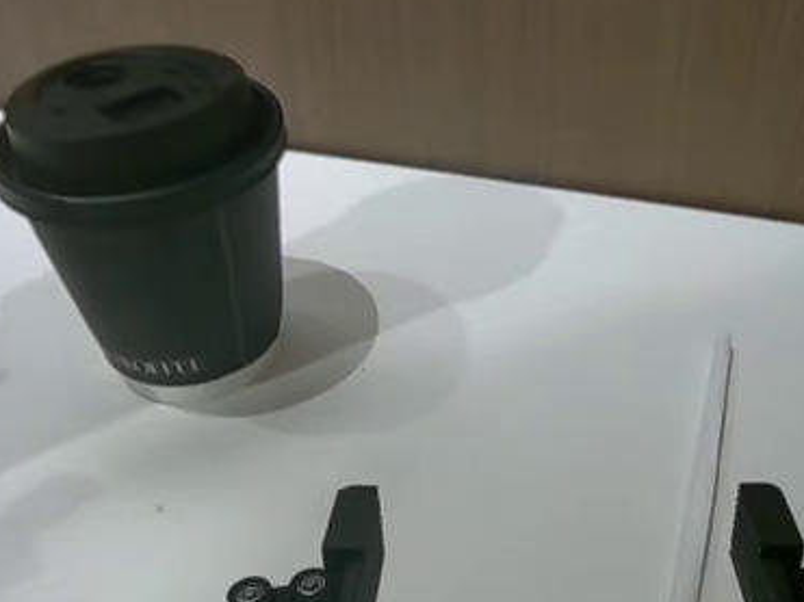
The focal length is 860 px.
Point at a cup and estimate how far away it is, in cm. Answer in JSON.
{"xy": [137, 154], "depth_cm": 24.5}
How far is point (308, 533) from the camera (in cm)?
27.9
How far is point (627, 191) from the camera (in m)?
0.416
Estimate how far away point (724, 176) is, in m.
0.396
